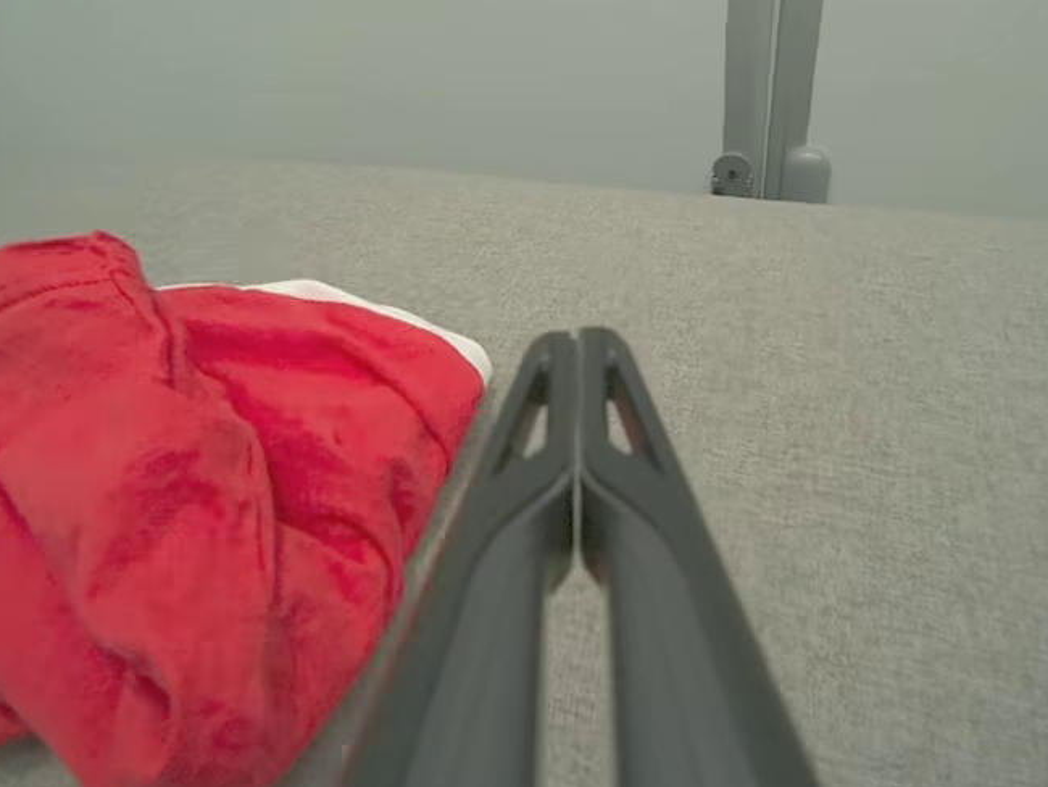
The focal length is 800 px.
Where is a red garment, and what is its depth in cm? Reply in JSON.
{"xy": [179, 500], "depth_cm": 17.8}
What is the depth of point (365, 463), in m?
0.214
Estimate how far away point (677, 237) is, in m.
0.367
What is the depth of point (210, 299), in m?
0.261
